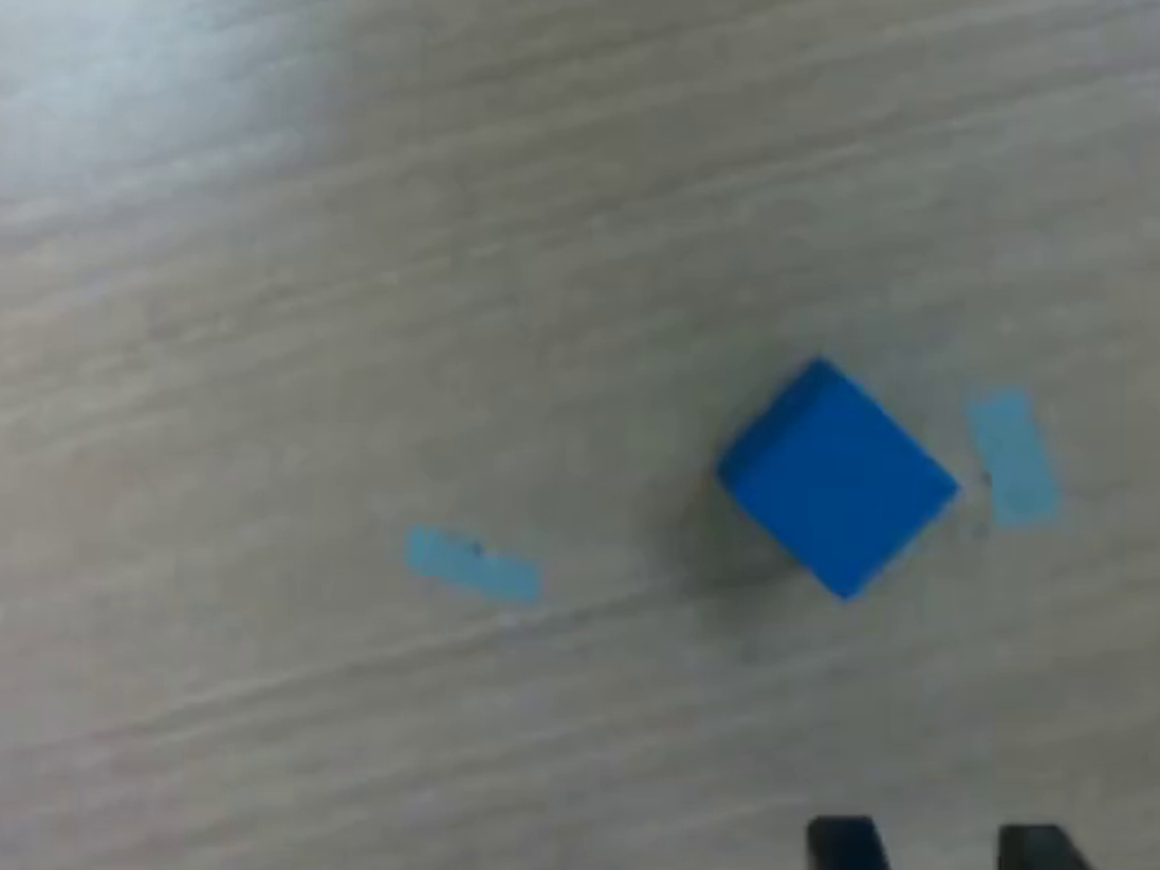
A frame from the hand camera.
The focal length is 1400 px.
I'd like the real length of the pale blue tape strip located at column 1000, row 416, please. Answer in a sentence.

In real life, the pale blue tape strip located at column 1000, row 416 is about 0.9 inches long.

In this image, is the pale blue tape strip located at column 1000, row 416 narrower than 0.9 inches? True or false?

true

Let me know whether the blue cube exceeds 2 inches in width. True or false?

false

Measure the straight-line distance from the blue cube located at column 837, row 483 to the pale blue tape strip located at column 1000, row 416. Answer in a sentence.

A string stretched from the blue cube located at column 837, row 483 to the pale blue tape strip located at column 1000, row 416 would measure 1.5 inches.

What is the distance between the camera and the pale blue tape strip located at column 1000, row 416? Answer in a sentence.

The pale blue tape strip located at column 1000, row 416 is at a depth of 9.2 inches.

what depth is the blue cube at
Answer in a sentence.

Along the camera's viewing axis, the blue cube is 8.3 inches out.

